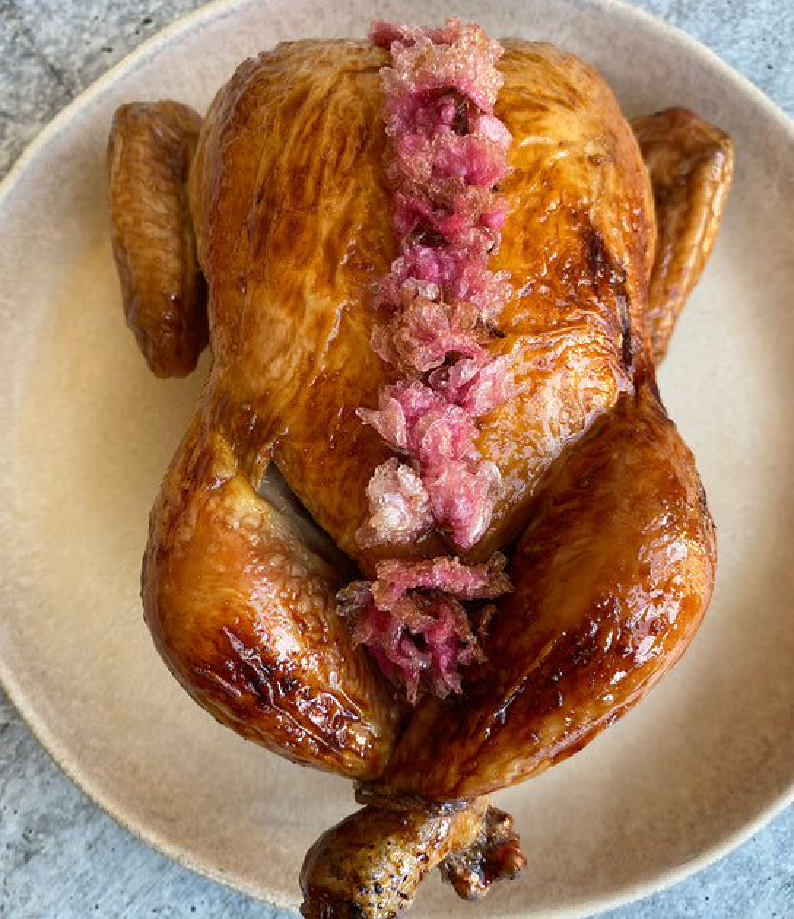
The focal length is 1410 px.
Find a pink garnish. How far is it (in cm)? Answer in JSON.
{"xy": [434, 352], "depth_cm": 34.7}
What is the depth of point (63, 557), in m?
0.45
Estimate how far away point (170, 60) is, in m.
0.45
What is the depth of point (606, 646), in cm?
33.8
